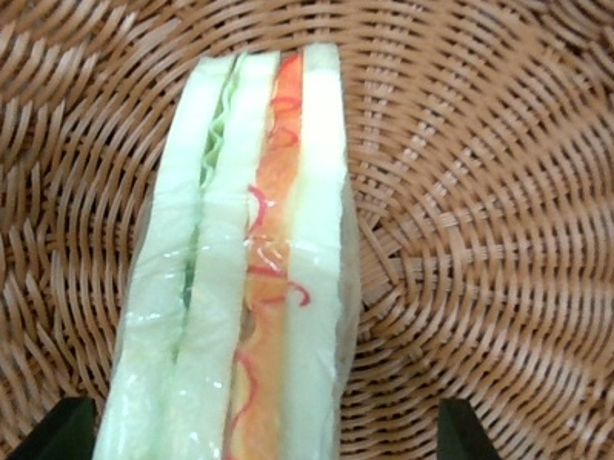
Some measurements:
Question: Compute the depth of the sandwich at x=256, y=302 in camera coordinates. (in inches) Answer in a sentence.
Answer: From the viewpoint of this photo, the sandwich at x=256, y=302 is 5 in away.

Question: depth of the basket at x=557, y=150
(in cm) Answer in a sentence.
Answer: Along the camera's viewing axis, the basket at x=557, y=150 is 21 cm out.

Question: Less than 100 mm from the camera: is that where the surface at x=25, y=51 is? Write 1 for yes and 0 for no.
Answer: 0

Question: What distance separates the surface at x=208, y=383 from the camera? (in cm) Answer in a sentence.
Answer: The range from the camera to the surface at x=208, y=383 is 12 cm.

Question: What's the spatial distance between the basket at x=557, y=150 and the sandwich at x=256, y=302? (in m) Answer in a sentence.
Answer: The distance separating the basket at x=557, y=150 and the sandwich at x=256, y=302 is roughly 0.13 m.

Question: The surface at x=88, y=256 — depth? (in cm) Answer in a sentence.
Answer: The surface at x=88, y=256 appears at a camera distance of 22 cm.

